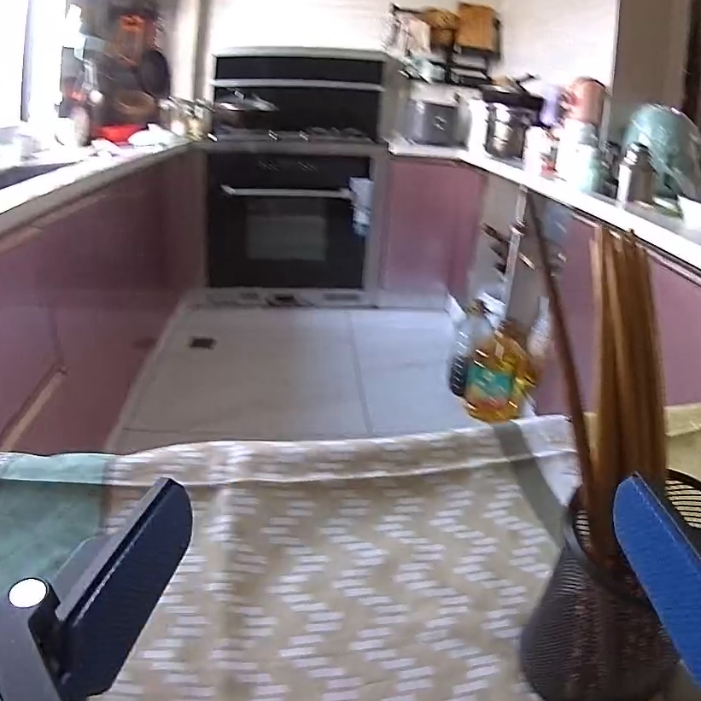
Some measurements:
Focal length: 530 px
Can you estimate how wide the black oven at (287, 218) actually is?

roughly 0.73 metres

